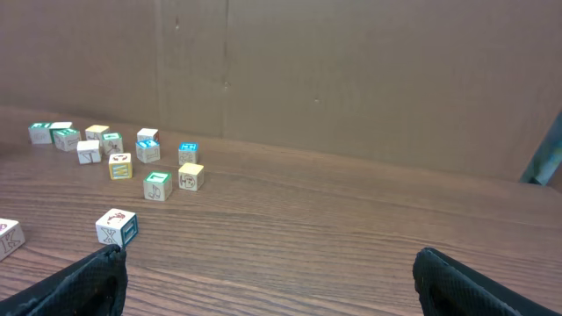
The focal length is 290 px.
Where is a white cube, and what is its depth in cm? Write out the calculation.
Pixel: (89, 146)
Edges: (87, 140), (90, 163)
Apparent span = sqrt((90 - 87)^2 + (163 - 140)^2) = 23 px
Physical span: about 3.8 cm
Distance = focal length * physical span / apparent span = 290 * 3.8 / 23 = 47.9 cm
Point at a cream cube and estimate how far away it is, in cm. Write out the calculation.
Pixel: (190, 174)
Edges: (190, 163), (190, 190)
Apparent span = 190 - 163 = 27 px
Physical span: about 4.1 cm
Distance = focal length * physical span / apparent span = 290 * 4.1 / 27 = 44.0 cm
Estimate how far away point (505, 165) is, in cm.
61.6
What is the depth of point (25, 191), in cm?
39.4
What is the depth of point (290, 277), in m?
0.318
